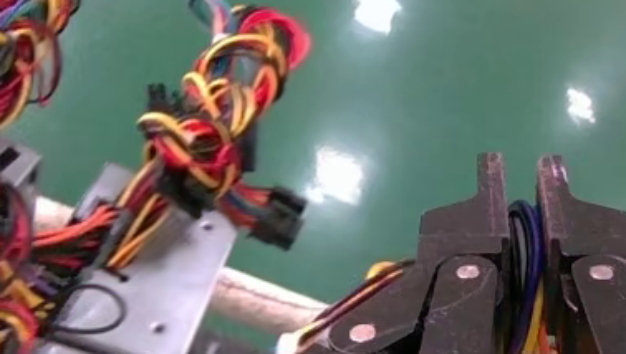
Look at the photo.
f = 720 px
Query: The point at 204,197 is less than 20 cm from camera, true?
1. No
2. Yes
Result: 1
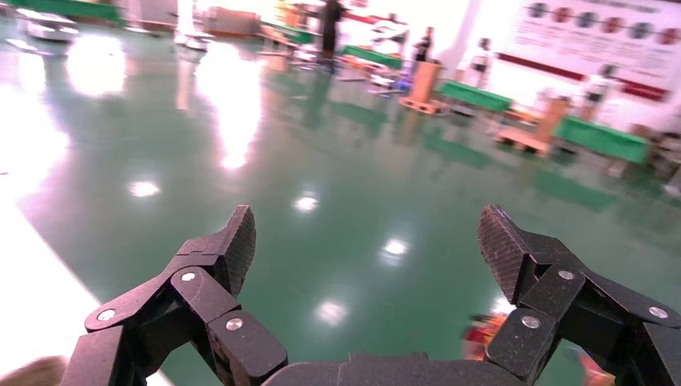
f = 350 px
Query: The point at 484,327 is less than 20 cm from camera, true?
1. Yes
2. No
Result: 2
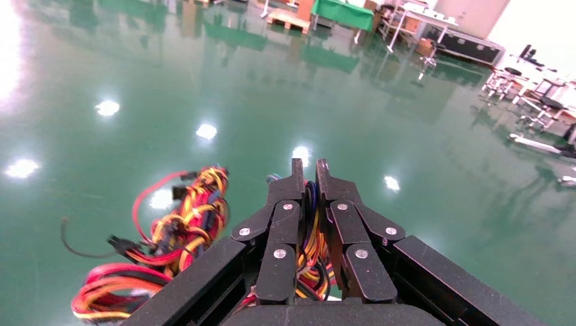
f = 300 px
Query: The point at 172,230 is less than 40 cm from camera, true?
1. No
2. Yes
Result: 2
